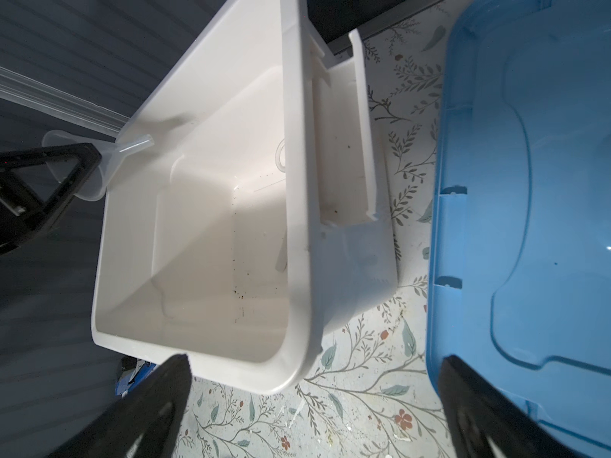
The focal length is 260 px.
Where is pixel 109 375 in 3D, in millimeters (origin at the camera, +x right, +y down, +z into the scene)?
(-507, 357, 695)

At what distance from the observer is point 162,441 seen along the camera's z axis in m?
0.08

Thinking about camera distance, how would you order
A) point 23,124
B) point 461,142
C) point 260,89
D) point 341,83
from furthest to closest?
1. point 23,124
2. point 260,89
3. point 461,142
4. point 341,83

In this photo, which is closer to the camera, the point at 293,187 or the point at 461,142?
the point at 293,187

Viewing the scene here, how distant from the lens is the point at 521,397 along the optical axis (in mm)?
180

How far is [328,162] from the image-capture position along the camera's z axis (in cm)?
13.9

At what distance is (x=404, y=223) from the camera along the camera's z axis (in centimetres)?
25.4

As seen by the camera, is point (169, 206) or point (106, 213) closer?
point (106, 213)

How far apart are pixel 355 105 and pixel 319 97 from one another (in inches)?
0.82

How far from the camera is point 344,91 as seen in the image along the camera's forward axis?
14.8cm

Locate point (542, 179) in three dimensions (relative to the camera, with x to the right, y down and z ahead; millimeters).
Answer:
(177, -34, 184)

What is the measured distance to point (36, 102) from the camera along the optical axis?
1.904 ft

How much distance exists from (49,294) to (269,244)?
0.59 meters

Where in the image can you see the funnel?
(120, 153)

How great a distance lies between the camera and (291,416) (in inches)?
12.58

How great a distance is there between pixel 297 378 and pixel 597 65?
0.902 ft

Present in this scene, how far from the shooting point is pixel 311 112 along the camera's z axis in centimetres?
12.6

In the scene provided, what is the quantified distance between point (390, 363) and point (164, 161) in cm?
37.0
